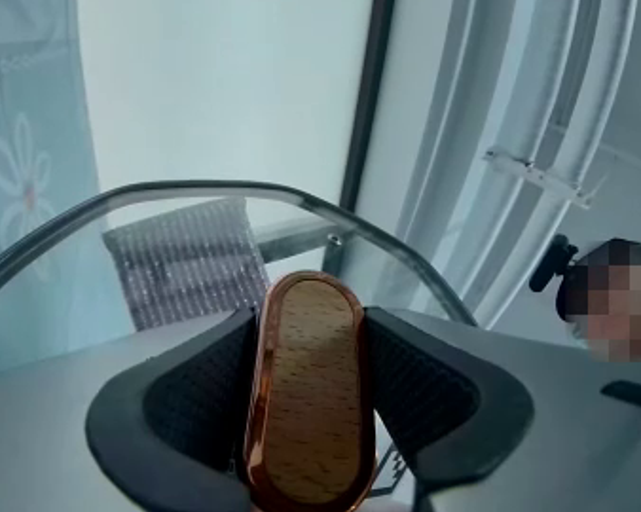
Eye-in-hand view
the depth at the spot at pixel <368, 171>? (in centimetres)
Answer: 133 centimetres
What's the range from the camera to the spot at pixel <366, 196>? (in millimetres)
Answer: 1389 millimetres
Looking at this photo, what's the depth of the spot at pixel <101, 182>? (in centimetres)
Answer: 81 centimetres
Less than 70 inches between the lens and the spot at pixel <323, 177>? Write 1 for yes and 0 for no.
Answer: 1
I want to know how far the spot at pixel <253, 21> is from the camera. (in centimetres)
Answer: 72 centimetres
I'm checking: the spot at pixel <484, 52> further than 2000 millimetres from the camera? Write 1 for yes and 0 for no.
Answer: 0
